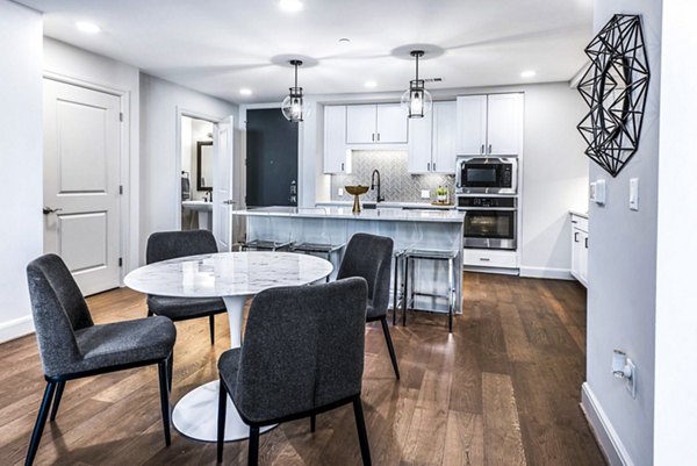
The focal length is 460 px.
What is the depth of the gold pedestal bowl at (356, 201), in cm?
434.0
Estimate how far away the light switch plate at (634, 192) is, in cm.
158.9
